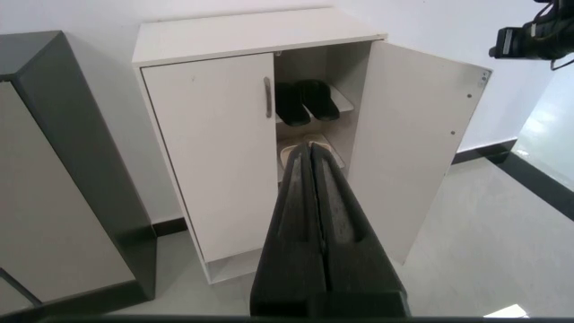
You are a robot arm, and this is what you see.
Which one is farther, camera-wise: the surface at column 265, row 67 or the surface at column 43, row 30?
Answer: Comparing how far the surface at column 265, row 67 and the surface at column 43, row 30 are from the camera, the farther is the surface at column 43, row 30.
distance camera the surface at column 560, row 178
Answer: Along the camera's viewing axis, the surface at column 560, row 178 is 150.3 centimetres out.
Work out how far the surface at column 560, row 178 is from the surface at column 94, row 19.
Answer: Measured point to point, the surface at column 560, row 178 and the surface at column 94, row 19 are 205.9 centimetres apart.
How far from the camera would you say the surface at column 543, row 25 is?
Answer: The surface at column 543, row 25 lies at roughly 41.0 centimetres from the camera.
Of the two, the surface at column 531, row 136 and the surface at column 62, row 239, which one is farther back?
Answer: Comparing the surface at column 531, row 136 with the surface at column 62, row 239, the object at greater depth is the surface at column 531, row 136.
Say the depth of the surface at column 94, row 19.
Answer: Seen from the camera, the surface at column 94, row 19 lies at a depth of 74.8 centimetres.
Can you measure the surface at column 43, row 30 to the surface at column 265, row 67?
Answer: The Euclidean distance from the surface at column 43, row 30 to the surface at column 265, row 67 measures 56.7 centimetres.
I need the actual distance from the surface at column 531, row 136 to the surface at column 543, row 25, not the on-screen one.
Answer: A straight line from the surface at column 531, row 136 to the surface at column 543, row 25 would be 152.7 centimetres long.
